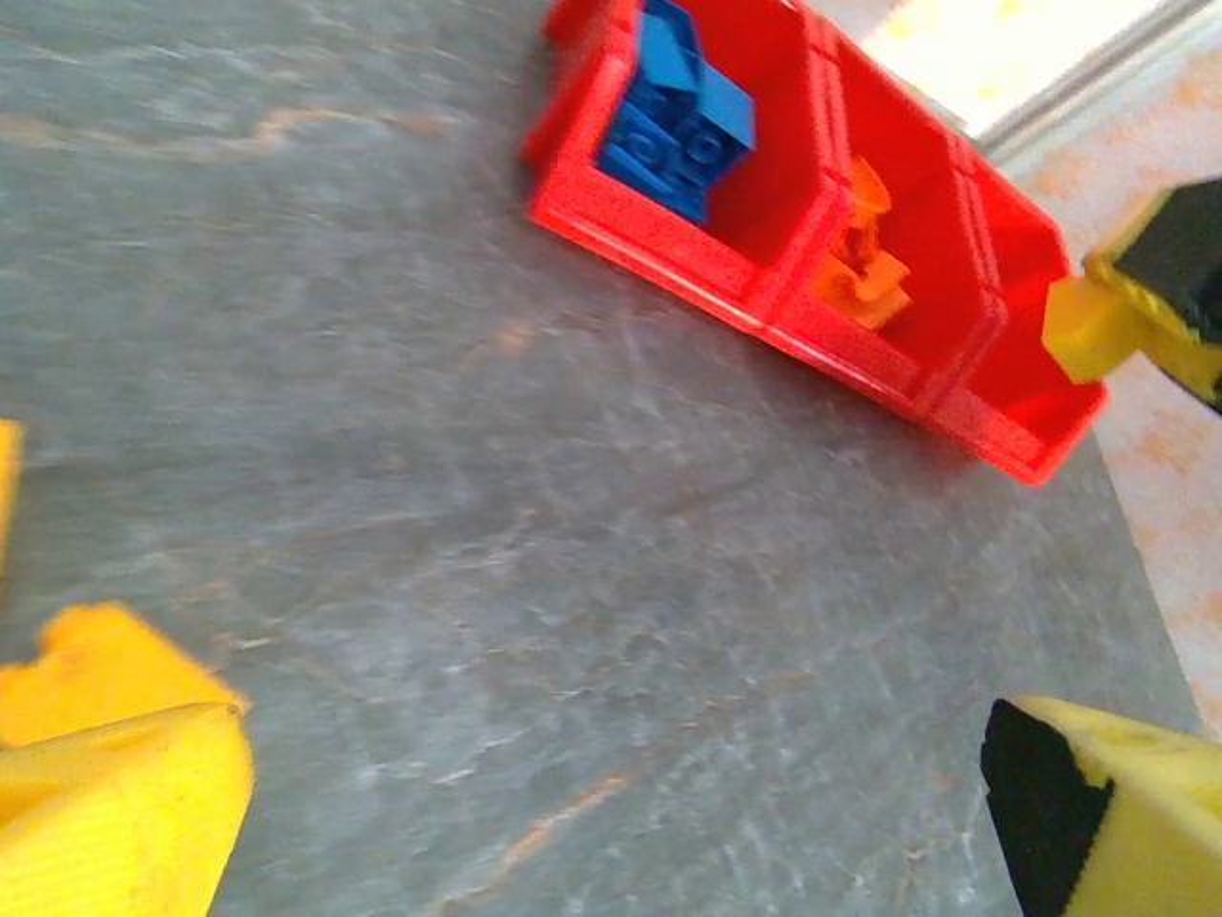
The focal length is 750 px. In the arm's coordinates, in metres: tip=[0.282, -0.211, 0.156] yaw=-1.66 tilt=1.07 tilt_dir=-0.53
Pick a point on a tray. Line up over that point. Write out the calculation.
Tray: at (659, 268)
Where the gripper would land: (286, 789)
Gap right in the picture ≈ 0.106 m
Gap up in the picture ≈ 0.203 m
Picture right, in the arm's axes = (cos(yaw), sin(yaw)) = (cos(-1.66), sin(-1.66)) = (-0.089, -0.996)
Picture up, in the arm's axes = (-sin(yaw), cos(yaw)) = (0.996, -0.089)
Move = gap right × picture right + gap up × picture up = 0.106 × (-0.089, -0.996) + 0.203 × (0.996, -0.089) = (0.193, -0.124) m
Target = tip + move = (0.282, -0.211) + (0.193, -0.124) = (0.475, -0.335) m
Distance to move = √(0.193² + (-0.124)²) = 0.229 m
Lined up before moving (within 0.02 m)? 0.229 ≥ 0.02, so no
